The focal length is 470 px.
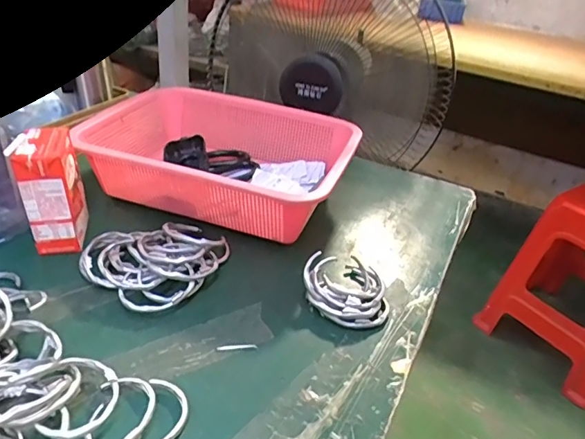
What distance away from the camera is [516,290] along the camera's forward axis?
1.318 meters

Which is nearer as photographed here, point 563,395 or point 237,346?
point 237,346

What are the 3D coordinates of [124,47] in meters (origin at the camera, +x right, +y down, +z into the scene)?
(-0.686, -0.701, 1.910)

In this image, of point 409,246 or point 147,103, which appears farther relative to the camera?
point 147,103

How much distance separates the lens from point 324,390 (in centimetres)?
36.2

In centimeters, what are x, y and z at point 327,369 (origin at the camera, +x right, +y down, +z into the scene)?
(2.8, 12.1, 37.7)

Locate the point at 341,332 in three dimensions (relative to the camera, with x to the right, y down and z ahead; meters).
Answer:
(0.043, 0.099, 0.411)

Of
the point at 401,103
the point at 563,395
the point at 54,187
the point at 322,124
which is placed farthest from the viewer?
the point at 563,395

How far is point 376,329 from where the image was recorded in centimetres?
41.3

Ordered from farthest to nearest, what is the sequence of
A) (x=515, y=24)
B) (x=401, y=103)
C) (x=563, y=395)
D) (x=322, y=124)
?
(x=515, y=24), (x=563, y=395), (x=401, y=103), (x=322, y=124)

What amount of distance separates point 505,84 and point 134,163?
1070 millimetres

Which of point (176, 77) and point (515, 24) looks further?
point (515, 24)

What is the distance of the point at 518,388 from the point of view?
1.268 m

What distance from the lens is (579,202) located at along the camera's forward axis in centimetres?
115.4

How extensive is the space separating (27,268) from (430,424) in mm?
1002

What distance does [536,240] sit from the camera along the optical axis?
1231mm

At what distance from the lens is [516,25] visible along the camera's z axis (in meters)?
1.459

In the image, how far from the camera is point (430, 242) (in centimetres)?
53.2

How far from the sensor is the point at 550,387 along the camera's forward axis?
1.261 metres

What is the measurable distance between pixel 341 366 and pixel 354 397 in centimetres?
3.0

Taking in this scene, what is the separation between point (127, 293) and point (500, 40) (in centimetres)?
157.4

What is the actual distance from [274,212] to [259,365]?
0.156 m

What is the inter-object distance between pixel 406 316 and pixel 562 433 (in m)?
1.021
